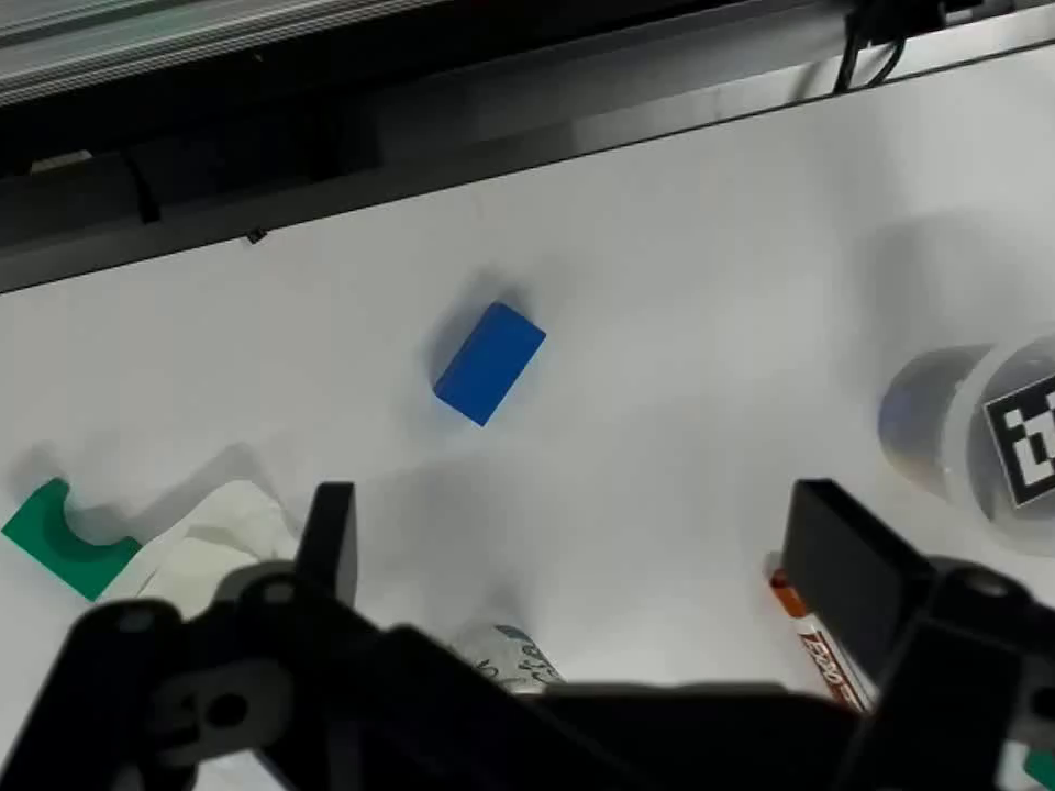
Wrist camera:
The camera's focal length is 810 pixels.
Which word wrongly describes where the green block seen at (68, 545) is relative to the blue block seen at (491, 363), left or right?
right
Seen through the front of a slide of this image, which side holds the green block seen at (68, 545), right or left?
left
